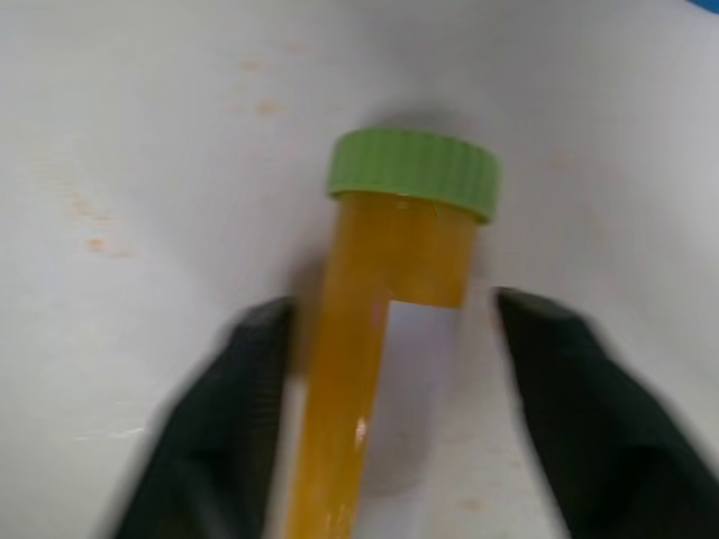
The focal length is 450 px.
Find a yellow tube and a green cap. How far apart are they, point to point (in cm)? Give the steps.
Yellow tube: pixel (402, 247), depth ≈ 8.5 cm
Green cap: pixel (412, 163), depth ≈ 8.2 cm
Offset in the image plane ≈ 1.6 cm
Depth offset = 8.5 − 8.2 = 0.3 cm
Straight-line distance = √(offset in the image plane² + depth offset²) = √(1.6² + 0.3²) = 1.6 cm
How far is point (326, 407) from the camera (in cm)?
9.0
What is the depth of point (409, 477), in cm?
9.2
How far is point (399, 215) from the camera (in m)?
0.084
